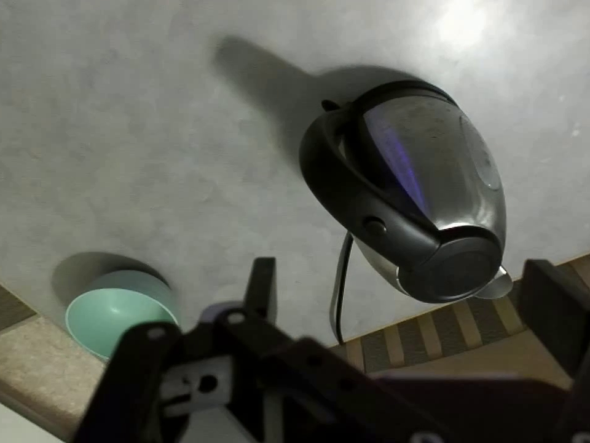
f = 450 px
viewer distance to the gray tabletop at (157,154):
546 mm
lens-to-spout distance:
409 mm
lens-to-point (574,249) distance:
624 mm
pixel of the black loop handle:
(347,193)
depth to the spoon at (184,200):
no spoon in view
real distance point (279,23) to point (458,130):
208 mm
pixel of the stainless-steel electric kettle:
(445,165)
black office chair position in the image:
can't see any black office chair
